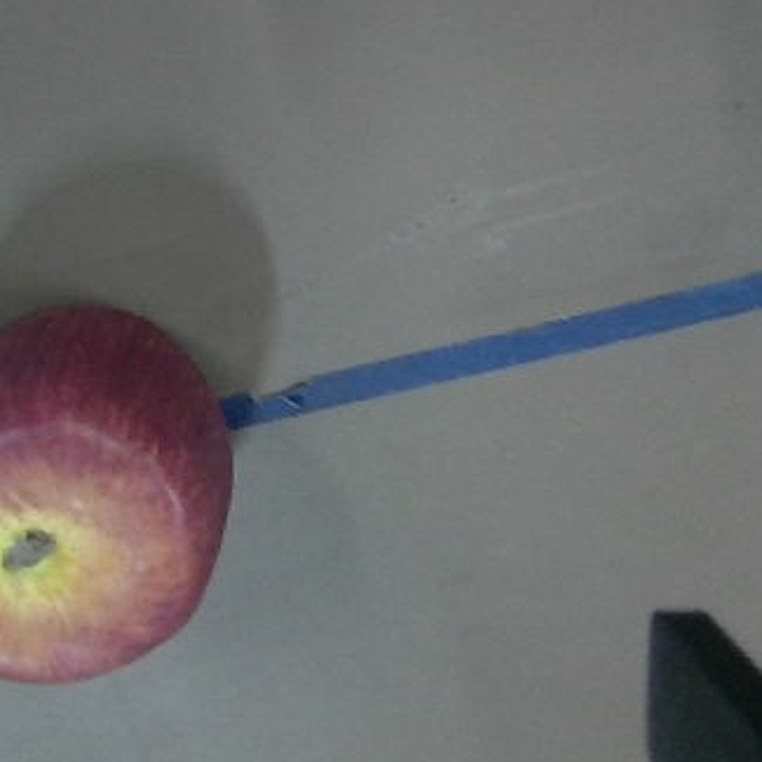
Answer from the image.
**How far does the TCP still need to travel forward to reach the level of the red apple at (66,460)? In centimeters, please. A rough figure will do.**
I'd say 6cm.

